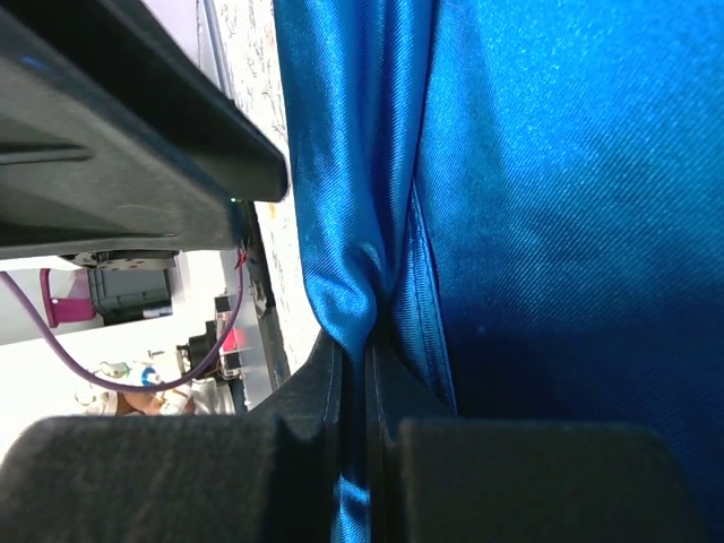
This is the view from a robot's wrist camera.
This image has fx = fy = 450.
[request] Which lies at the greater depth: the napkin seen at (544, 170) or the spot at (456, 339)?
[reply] the spot at (456, 339)
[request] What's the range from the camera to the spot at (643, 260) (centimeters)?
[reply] 6.3 cm
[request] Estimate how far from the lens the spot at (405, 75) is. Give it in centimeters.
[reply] 10.3 cm
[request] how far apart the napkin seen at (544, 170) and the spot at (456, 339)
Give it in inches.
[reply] 1.9 in
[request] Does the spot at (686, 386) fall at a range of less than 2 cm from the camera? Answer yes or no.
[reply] no
